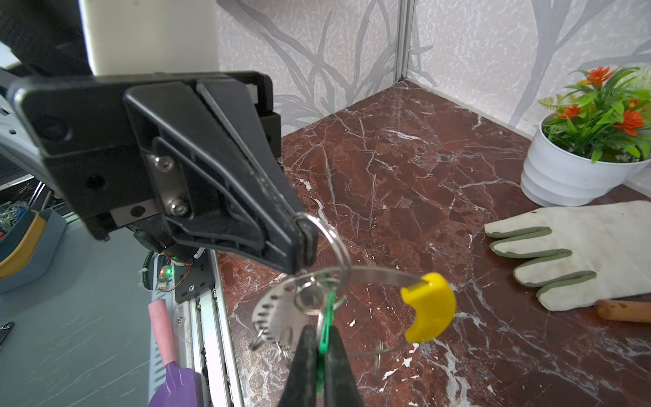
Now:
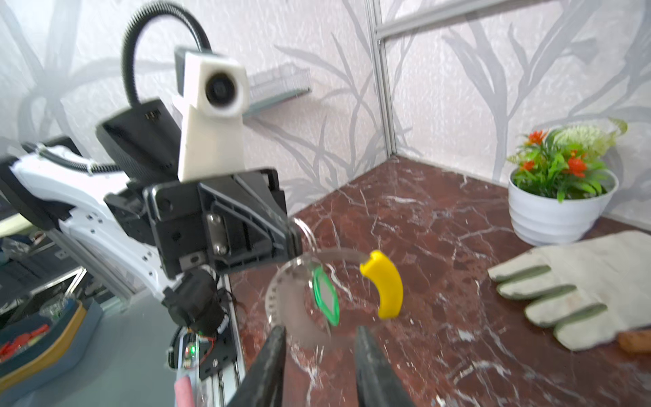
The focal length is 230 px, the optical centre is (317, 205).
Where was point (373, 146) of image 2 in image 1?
[381, 65]
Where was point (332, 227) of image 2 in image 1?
[324, 158]
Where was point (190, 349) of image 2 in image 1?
[166, 271]
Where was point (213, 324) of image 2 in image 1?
[189, 250]
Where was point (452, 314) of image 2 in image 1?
[440, 265]
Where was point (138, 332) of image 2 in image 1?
[109, 249]
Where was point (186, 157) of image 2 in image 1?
moved
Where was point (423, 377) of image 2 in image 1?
[401, 321]
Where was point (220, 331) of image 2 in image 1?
[196, 256]
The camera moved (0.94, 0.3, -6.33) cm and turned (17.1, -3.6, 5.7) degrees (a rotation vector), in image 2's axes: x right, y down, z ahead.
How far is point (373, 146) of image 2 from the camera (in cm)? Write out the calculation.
In image 1: (381, 65)
Lens distortion: small, but non-square pixels can throw off triangulation
Depth ≈ 92.0 cm
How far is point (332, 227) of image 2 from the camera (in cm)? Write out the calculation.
In image 1: (324, 158)
Lens distortion: small
Corrected for the turn = (324, 158) rotated by (-17.1, 3.6, -5.7) degrees = (337, 226)
Disparity in x = 337 − 332 = 5 px, too small to triangulate
Depth ≈ 66.1 cm
